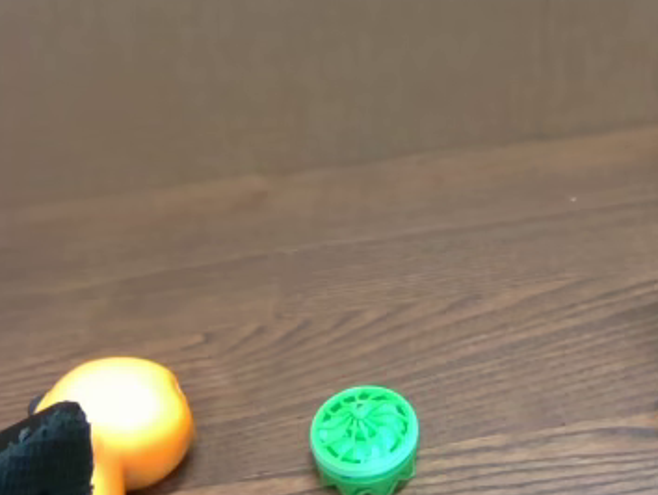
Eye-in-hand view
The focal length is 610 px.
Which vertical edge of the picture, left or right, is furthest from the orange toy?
right
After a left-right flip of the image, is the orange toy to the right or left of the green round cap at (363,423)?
right
